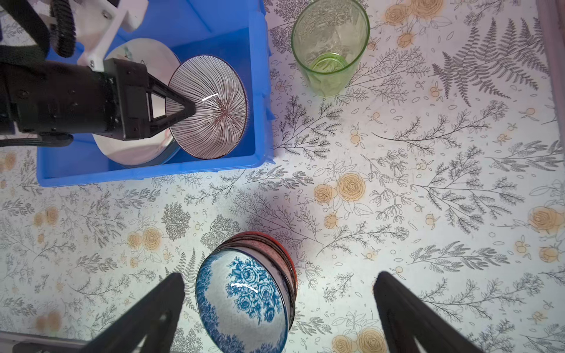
<question>Need the farther of the green tumbler at column 330, row 48 and the blue-flowered bowl at column 244, row 305 from the camera.</question>
<answer>The green tumbler.</answer>
<question>Which is closer: pixel column 122, row 283, the purple-striped bowl at column 210, row 109?</question>
<answer>The purple-striped bowl at column 210, row 109.</answer>
<question>Say whether pixel column 89, row 236 is located less than 21 cm from the camera that shot this. Reply YES or NO.</question>
<answer>NO.</answer>
<question>How far is the purple-striped bowl at column 210, row 109 located from the blue-flowered bowl at column 244, row 305 in centimeters?</question>
<answer>~24.8 cm.</answer>
<question>the depth at pixel column 65, row 109 in centimeters?</question>
<answer>~15.9 cm.</answer>
<question>How much more distant from the viewpoint is pixel column 433, row 114 than pixel column 160, row 86 in centimeters?</question>
<answer>~4.6 cm.</answer>
<question>Not the pixel distance, the real one: how far is the green tumbler at column 330, row 48 from pixel column 433, row 114 in centimeters?</question>
<answer>~16.9 cm.</answer>
